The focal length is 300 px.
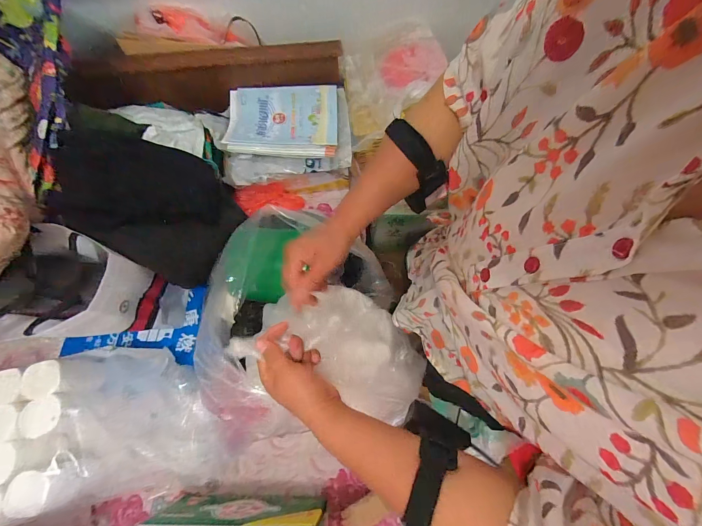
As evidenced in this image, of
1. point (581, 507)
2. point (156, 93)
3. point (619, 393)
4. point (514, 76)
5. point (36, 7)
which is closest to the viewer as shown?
point (619, 393)

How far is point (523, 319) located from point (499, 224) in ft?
0.243

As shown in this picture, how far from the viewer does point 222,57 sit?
81.2 centimetres

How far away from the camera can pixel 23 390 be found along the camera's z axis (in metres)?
0.675

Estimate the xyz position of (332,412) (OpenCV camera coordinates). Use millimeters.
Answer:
(-19, 158, 322)

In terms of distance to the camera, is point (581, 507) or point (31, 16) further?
point (31, 16)

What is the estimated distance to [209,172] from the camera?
0.791 m

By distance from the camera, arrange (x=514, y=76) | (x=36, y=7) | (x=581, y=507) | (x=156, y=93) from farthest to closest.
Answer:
(x=156, y=93) → (x=36, y=7) → (x=514, y=76) → (x=581, y=507)

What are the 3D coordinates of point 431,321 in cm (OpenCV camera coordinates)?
(10.9, 7.9, 41.0)

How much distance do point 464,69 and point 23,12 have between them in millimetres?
954

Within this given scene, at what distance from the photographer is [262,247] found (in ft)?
1.987

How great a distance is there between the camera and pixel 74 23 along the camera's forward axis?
0.700 m

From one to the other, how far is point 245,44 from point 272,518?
118.8 cm

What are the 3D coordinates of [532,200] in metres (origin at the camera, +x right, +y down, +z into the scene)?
(0.128, -0.044, 0.214)

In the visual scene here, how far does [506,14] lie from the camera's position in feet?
0.895

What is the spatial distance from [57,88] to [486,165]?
878 mm

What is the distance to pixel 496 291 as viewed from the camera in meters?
0.235

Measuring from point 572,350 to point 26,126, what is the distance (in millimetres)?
1039

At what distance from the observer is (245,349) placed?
358mm

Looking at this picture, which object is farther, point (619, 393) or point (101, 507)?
point (101, 507)

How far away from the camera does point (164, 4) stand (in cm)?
78.7

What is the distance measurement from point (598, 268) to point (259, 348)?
0.327 meters

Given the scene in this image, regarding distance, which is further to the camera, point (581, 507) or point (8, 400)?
point (8, 400)
